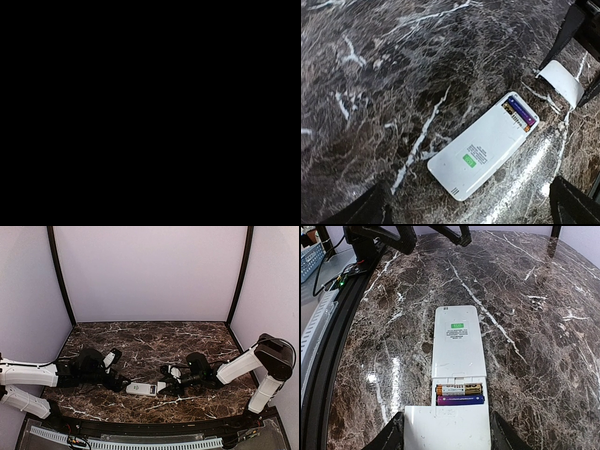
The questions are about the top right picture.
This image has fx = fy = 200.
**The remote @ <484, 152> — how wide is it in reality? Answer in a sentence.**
I'd put it at 0.053 m.

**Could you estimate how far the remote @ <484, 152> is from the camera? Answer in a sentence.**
The depth is 0.195 m.

